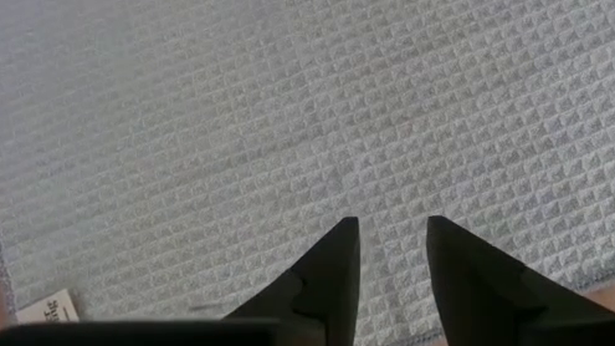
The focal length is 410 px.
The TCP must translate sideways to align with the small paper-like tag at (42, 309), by 161 millimetres to the left.
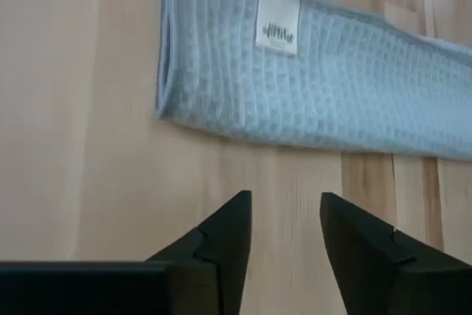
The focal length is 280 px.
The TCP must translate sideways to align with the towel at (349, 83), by 41 millimetres to the right.
